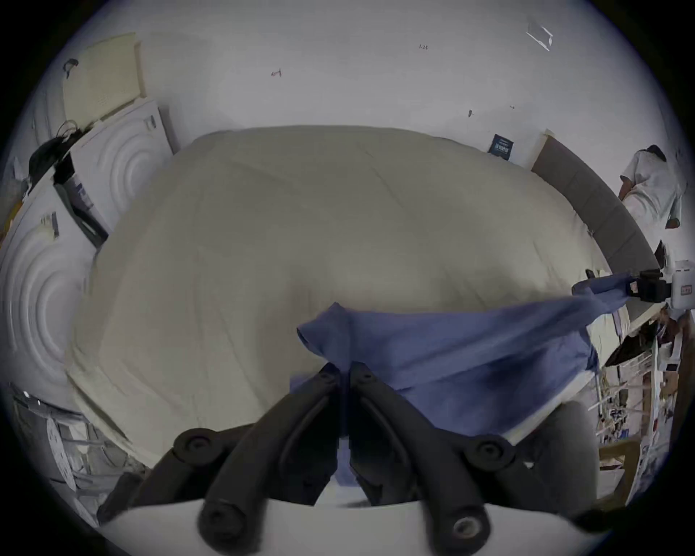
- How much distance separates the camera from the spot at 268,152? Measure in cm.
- 52.9 cm
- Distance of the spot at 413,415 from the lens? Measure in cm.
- 6.3 cm
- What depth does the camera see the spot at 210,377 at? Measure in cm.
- 20.3 cm
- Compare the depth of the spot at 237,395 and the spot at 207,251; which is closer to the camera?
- the spot at 237,395
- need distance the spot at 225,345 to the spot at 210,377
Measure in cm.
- 4.8 cm
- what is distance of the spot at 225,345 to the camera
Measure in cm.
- 22.8 cm
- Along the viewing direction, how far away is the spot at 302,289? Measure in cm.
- 28.0 cm
